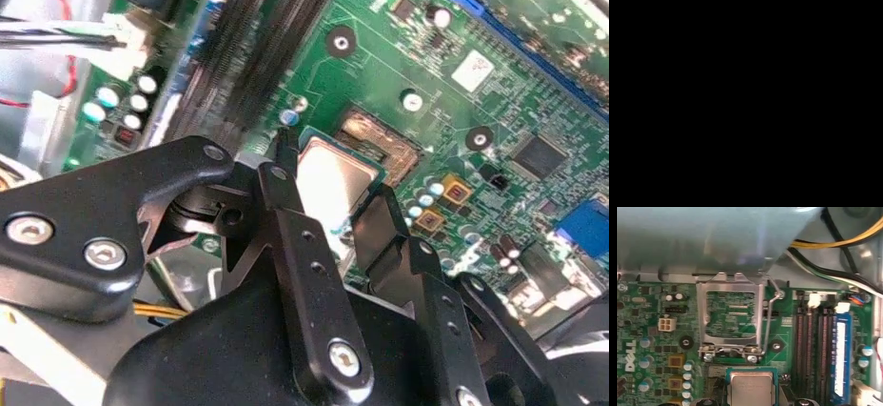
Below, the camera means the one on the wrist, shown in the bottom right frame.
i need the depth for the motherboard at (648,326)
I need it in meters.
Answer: 0.173 meters
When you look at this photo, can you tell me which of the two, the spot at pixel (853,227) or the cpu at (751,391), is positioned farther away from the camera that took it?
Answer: the spot at pixel (853,227)
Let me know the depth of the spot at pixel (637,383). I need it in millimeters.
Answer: 174 millimeters
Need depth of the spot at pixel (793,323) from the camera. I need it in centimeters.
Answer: 17.9 centimeters
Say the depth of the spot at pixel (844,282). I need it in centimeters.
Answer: 17.8 centimeters
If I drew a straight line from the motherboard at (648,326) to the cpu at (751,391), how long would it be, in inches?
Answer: 3.9 inches
